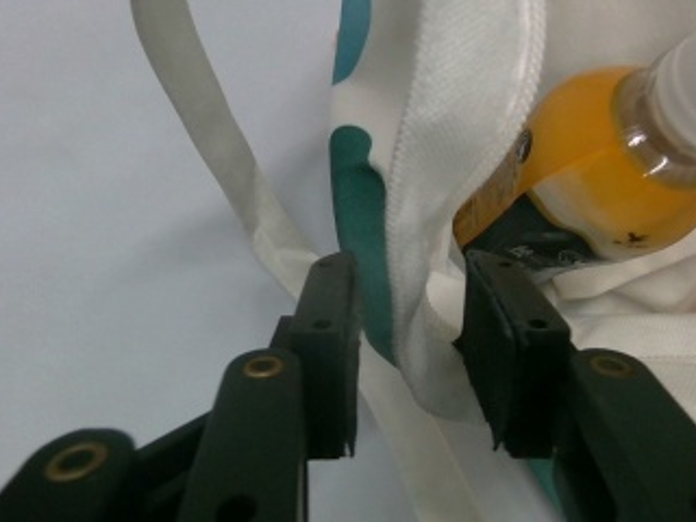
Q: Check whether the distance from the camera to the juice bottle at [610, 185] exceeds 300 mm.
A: No.
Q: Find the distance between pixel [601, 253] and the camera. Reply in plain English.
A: It's about 142 mm away.
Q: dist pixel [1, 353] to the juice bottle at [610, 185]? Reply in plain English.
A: I'd say 246 mm.
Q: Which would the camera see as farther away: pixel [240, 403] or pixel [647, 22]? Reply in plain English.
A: I think pixel [647, 22].
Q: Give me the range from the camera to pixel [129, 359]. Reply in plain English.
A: Its depth is about 217 mm.
